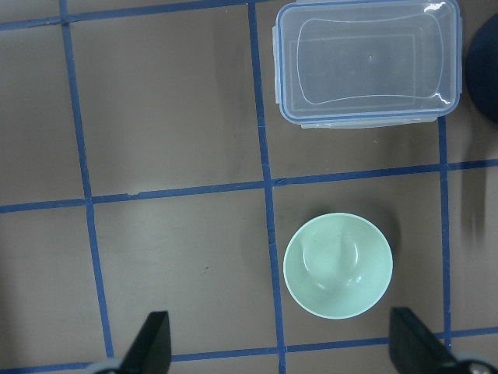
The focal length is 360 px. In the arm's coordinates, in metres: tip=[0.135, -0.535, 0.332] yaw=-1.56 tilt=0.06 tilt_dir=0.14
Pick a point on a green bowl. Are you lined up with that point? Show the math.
Green bowl: pixel (338, 260)
Going straight down, the gripper lands at: (262, 217)
Gap right in the picture ~ 0.103 m
Gap up in the picture ~ -0.061 m
Picture right, in the arm's axes = (cos(yaw), sin(yaw)) = (cos(-1.56), sin(-1.56)) = (0.011, -1.000)
Picture up, in the arm's axes = (-sin(yaw), cos(yaw)) = (1.000, 0.011)
Move = gap right * picture right + gap up * picture up = 0.103 * (0.011, -1.000) + (-0.061) * (1.000, 0.011) = (-0.060, -0.104) m
Goal = tip + move = (0.135, -0.535) + (-0.060, -0.104) = (0.075, -0.639) m
Length of the move = sqrt((-0.060)**2 + (-0.104)**2) = 0.120 m
Lined up (within 0.02 m)? 0.120 >= 0.02, so no
